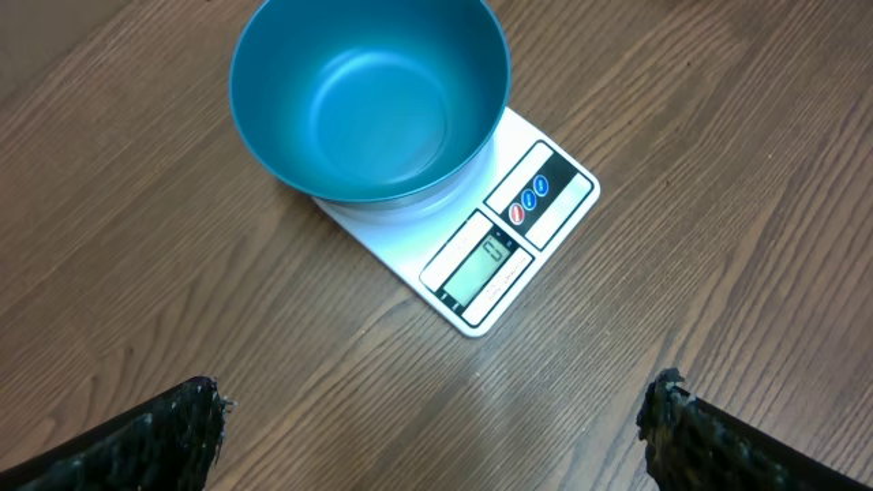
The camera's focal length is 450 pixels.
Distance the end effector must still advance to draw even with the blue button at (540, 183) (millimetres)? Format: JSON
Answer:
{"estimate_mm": 243}
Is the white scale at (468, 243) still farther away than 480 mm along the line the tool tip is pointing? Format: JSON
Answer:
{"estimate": false}
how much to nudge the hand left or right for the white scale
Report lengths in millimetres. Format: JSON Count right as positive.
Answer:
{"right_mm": 21}
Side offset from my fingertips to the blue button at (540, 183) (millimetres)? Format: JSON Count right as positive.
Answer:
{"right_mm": 75}
